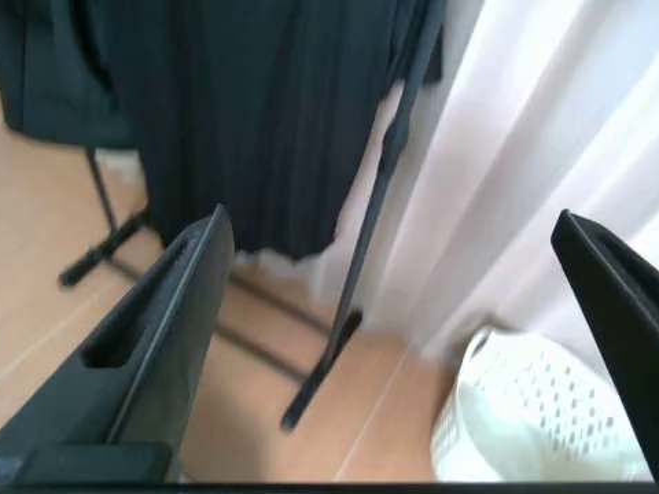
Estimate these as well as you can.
Query: How much distance lies between the spot at pixel (464,268) and the spot at pixel (287,323), point to point (m)?
Result: 0.513
Query: Would you say the spot at pixel (370,303) is behind the spot at pixel (479,255), depth-wise, from the camera's view? Write 1 for yes and 0 for no.
Result: 1
Query: Which is nearer to us in this shot, the spot at pixel (287,323) or the spot at pixel (464,268)?
Result: spot at pixel (464,268)
Query: I want to know how far the spot at pixel (519,96) is from the camera. Measure in m.
Result: 0.711
Query: What depth does the camera see the spot at pixel (6,288) at (m)?
Result: 1.128
Query: Need depth of the spot at pixel (391,238) from the camera. Measure in m.
Result: 1.121
